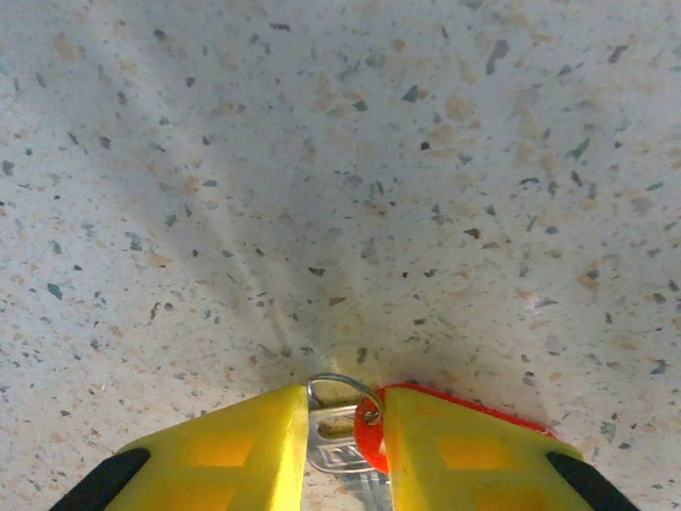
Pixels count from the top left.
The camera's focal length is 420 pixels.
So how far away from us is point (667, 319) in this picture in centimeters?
7.7 centimeters
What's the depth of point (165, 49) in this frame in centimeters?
7.1 centimeters
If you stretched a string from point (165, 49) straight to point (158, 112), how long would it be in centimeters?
1.1 centimeters
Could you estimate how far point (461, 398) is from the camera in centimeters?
9.1 centimeters
